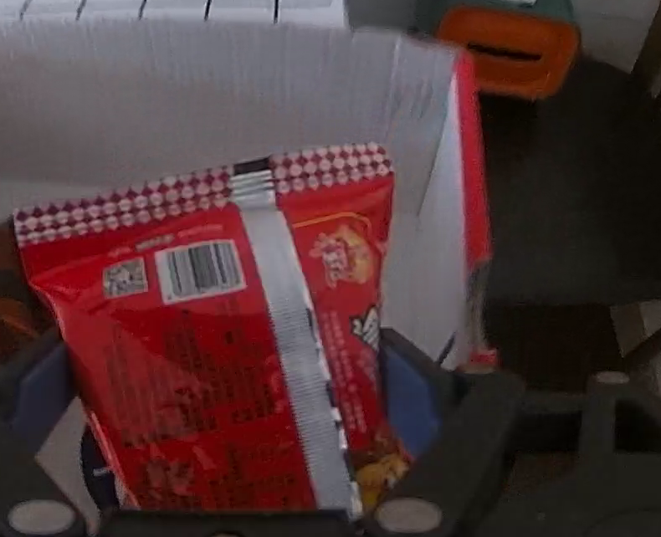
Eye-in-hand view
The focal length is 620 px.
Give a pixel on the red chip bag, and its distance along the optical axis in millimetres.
(234, 326), 128 mm
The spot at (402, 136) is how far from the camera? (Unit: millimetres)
Roughly 266 mm
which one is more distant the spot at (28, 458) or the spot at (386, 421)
The spot at (386, 421)
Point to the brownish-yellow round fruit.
Not found
